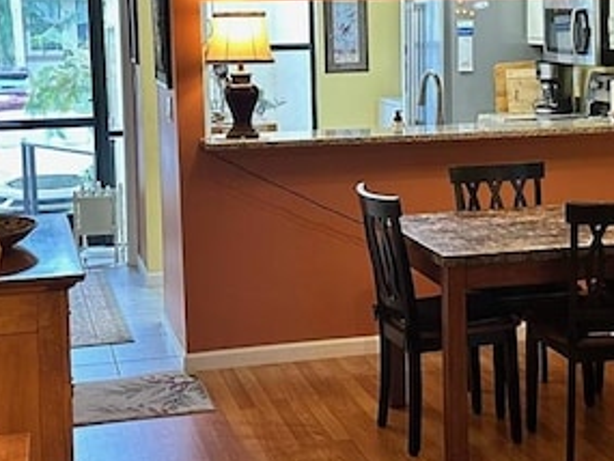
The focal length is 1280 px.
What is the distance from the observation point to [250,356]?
5.83 meters

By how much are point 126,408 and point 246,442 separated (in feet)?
2.21

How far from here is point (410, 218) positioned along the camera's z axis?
4.97 metres

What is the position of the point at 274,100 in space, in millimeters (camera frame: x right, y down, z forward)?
(-196, -795, 7811)

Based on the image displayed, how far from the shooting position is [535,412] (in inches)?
189

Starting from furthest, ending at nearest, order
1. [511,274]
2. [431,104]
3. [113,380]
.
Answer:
[431,104], [113,380], [511,274]

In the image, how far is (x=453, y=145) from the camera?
589cm

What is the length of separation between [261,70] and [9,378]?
4.40 metres

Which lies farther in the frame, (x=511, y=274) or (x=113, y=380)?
(x=113, y=380)

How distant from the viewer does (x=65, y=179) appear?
8.51 metres

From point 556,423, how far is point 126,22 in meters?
3.91

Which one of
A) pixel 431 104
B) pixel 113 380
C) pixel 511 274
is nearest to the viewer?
pixel 511 274

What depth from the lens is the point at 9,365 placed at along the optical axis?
348 centimetres

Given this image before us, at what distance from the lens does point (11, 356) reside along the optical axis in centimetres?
348

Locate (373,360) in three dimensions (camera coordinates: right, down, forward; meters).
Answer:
(0.30, 0.59, 5.84)

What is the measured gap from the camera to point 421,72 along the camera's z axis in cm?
782

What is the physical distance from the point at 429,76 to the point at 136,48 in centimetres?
176

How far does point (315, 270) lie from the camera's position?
5853 mm

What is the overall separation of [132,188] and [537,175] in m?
3.33

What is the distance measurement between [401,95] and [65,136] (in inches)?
86.4

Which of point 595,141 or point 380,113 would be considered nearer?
point 595,141

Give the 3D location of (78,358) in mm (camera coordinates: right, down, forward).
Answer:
(-1054, 590, 6096)

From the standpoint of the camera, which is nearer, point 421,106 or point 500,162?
point 500,162
